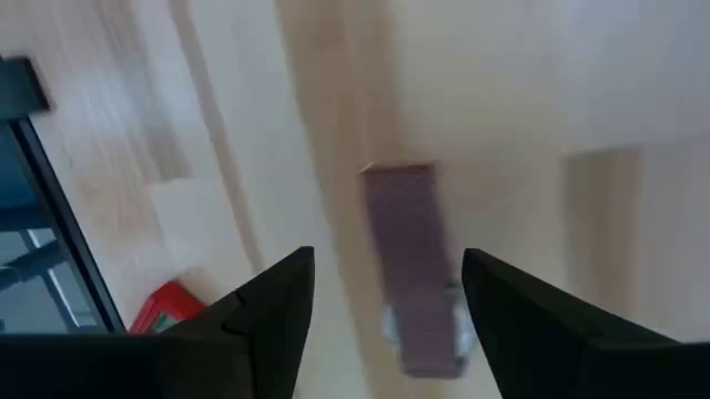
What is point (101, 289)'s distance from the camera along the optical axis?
8.05 inches

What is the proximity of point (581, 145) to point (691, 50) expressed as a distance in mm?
37

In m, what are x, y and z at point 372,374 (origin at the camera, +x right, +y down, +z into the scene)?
(0.008, 0.084, 0.175)

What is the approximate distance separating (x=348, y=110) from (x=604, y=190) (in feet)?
0.308

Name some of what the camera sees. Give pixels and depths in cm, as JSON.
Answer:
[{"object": "red tag", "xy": [166, 310], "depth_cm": 18.7}, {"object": "brown block", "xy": [411, 266], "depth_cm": 14.8}]

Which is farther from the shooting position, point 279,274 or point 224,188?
point 224,188

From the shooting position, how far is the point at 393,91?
130 mm

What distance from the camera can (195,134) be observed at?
0.157 meters

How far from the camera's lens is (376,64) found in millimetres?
128

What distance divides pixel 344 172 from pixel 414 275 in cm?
5.1

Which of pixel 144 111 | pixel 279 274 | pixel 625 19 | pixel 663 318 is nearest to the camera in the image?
pixel 279 274

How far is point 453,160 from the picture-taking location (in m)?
0.132

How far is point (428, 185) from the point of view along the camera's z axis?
13.7 cm

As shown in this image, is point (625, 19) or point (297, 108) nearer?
point (625, 19)

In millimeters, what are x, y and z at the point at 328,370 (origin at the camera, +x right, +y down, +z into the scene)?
(-13, 86, 182)

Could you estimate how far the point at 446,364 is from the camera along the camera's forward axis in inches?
6.30

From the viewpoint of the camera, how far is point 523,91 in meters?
0.119
